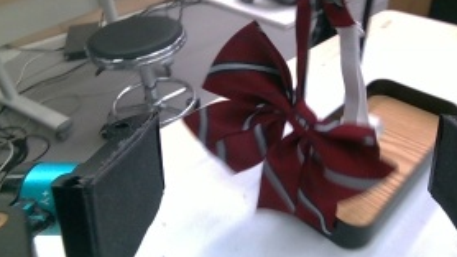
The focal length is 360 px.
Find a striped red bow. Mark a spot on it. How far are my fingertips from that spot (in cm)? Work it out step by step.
Where the fingertips would meet: at (292, 140), depth ≈ 11.4 cm
Striped red bow: at (326, 165), depth ≈ 22.4 cm
Forward = object depth − fingertip depth = 22.4 − 11.4 = 11.0 cm
Right of the fingertips ≈ 3.1 cm
Down from the fingertips ≈ 2.3 cm
Straight-line distance = √(forward² + right² + down²) = √(11.0² + 3.1² + 2.3²) = 11.7 cm
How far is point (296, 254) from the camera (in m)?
0.27
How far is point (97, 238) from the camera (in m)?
0.07
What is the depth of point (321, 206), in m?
0.25
